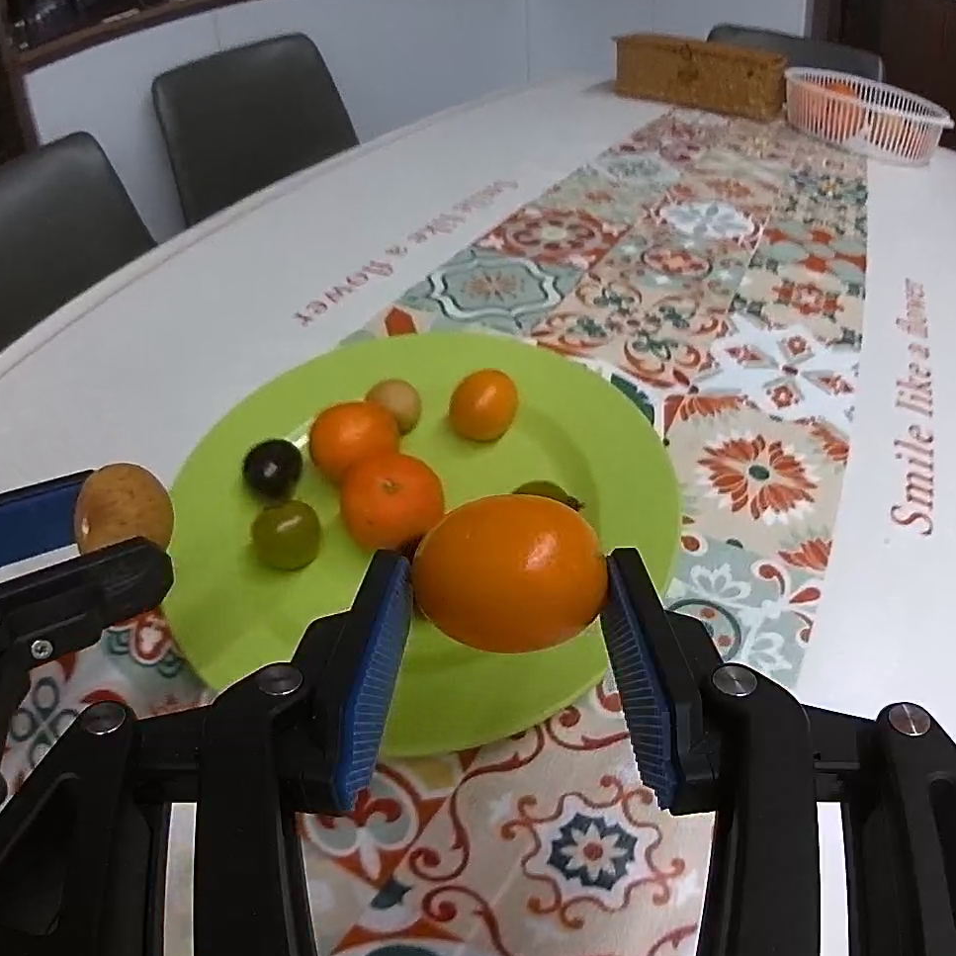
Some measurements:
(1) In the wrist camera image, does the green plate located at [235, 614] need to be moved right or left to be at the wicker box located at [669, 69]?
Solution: Right.
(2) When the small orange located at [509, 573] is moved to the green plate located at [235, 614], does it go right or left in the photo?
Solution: Left.
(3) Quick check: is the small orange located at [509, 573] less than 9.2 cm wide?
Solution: Yes.
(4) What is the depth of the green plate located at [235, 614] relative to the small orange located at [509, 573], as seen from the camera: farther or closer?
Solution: Farther.
